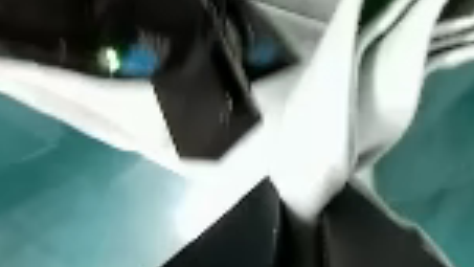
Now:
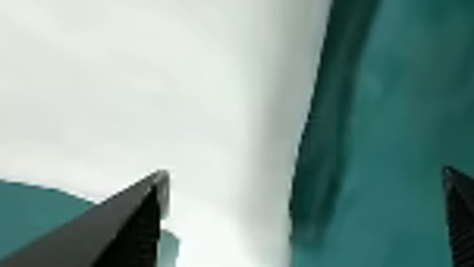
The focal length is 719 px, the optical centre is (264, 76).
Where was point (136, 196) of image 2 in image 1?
on the gripper
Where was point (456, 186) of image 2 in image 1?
on the gripper
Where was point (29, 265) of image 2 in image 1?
on the gripper
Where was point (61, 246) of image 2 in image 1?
on the gripper
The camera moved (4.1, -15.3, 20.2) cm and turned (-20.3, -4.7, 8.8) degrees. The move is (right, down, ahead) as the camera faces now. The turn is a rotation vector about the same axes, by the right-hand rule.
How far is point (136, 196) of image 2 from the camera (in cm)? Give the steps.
Same point in image 1: it moves with the camera, so can't triangulate
Depth: about 15.0 cm
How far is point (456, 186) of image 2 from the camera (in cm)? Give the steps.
Same point in image 1: it moves with the camera, so can't triangulate
Depth: about 15.4 cm
